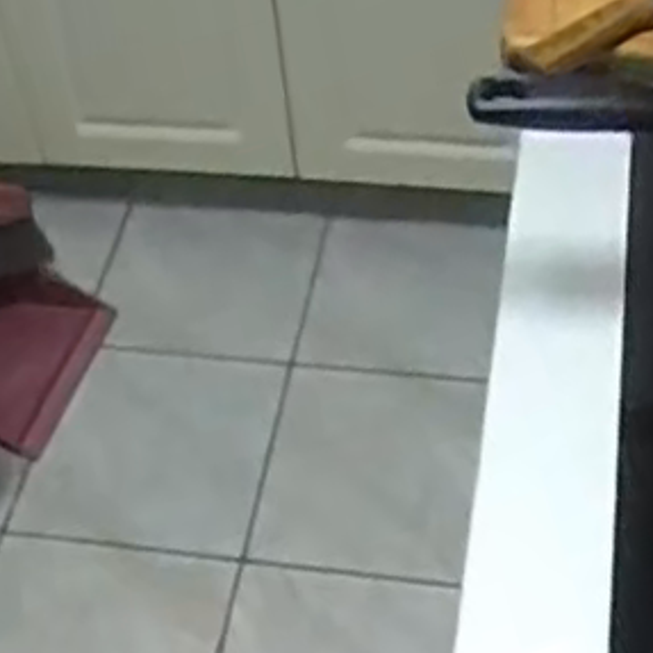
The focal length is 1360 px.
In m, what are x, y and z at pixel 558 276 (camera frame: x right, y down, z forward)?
(0.139, -0.030, 0.817)

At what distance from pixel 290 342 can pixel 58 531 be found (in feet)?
1.387

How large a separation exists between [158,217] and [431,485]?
57.1cm

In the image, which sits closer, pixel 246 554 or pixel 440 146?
pixel 246 554

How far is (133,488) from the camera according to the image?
165.0 cm

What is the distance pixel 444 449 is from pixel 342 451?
0.128 m

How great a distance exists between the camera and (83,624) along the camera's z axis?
157.0 cm

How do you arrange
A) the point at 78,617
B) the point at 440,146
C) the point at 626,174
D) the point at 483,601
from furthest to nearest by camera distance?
the point at 440,146 > the point at 78,617 > the point at 626,174 > the point at 483,601

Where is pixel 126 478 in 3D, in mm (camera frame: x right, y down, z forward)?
(-245, 186, 1659)

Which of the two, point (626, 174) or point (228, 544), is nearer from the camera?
point (626, 174)

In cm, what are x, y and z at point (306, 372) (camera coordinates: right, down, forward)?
(-2.7, 6.0, 180.6)

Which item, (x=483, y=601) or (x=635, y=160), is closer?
(x=483, y=601)

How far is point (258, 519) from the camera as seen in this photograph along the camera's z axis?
1.658m

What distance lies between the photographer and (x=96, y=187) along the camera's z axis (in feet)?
6.267

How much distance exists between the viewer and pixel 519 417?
30.60 inches

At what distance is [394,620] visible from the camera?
5.207ft

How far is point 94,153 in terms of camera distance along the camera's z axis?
1875 mm

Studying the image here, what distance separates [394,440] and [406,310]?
0.205 meters

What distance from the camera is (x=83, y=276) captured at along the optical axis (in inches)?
75.10

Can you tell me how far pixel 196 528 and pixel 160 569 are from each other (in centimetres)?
6.5

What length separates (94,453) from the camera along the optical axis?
1654 millimetres

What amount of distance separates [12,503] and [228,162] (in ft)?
1.852

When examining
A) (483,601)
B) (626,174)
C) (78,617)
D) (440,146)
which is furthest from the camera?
(440,146)
